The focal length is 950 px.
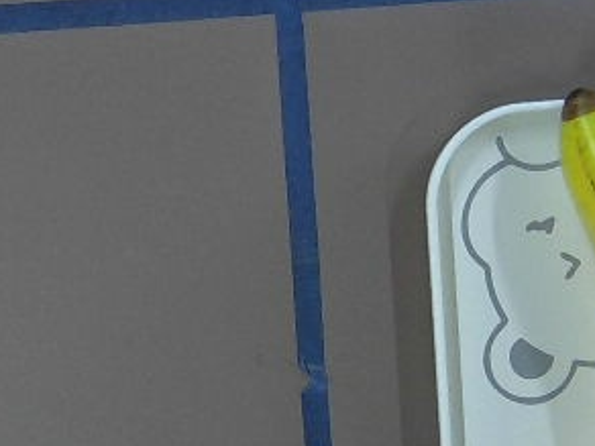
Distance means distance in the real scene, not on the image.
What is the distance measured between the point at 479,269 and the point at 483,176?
1.34 inches

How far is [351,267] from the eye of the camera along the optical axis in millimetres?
344

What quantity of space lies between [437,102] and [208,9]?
0.088 meters

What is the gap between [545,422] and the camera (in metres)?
0.358

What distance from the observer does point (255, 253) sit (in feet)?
1.114

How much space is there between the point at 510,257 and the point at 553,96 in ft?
0.197

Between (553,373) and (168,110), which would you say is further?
(553,373)

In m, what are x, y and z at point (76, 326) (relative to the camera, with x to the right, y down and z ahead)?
(-0.079, 0.037, 0.335)

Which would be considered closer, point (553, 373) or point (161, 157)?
point (161, 157)

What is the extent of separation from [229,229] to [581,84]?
0.450 feet

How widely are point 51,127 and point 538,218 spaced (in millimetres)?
177

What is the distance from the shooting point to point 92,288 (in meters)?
0.334

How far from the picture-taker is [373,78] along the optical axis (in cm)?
33.8

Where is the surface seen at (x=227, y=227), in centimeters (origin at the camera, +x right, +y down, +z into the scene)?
(-2.5, 0.1, 33.7)

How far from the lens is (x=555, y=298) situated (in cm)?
35.4

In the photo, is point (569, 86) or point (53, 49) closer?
point (53, 49)

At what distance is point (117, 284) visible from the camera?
1.098 ft

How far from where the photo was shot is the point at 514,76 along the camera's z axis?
1.131ft

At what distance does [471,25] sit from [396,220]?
0.244 feet

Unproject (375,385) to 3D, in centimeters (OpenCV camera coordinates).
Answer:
(2.9, 6.0, 35.0)

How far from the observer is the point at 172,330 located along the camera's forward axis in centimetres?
33.9
